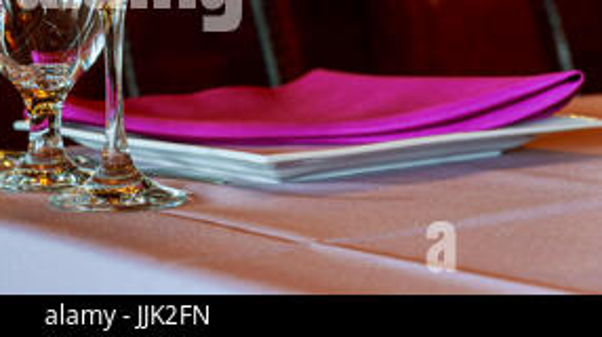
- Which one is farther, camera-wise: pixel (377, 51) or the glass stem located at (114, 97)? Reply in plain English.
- Measured from the camera, the farther of pixel (377, 51) and the glass stem located at (114, 97) is pixel (377, 51).
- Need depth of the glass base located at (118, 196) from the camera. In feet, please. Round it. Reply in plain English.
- From the lens, the glass base located at (118, 196) is about 4 ft away.
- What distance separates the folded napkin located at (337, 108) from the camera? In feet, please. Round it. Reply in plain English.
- The depth of the folded napkin located at (337, 108) is 4 ft.
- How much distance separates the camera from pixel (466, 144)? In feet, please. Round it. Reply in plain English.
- From the viewpoint of this photo, pixel (466, 144) is 4 ft away.
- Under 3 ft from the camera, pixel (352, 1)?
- No.
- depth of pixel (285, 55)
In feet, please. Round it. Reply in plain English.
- The range from the camera to pixel (285, 55) is 6 ft.
